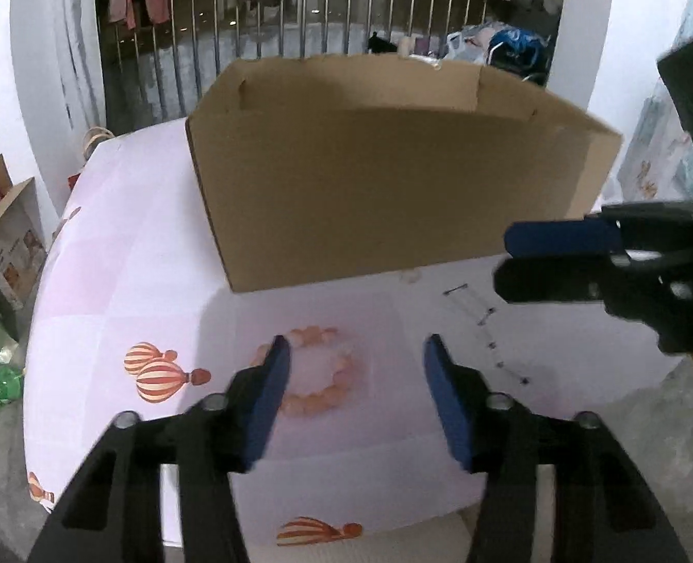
The depth at the spot at pixel 429,258 is 20.9 cm.
Of the spot at pixel 471,383 and the spot at pixel 136,269, nearest the camera position is the spot at pixel 471,383.
The spot at pixel 346,349 lies at roughly 17.0 cm from the camera.
The spot at pixel 533,333 lies at a distance from the spot at pixel 471,383 of about 12.2 cm.
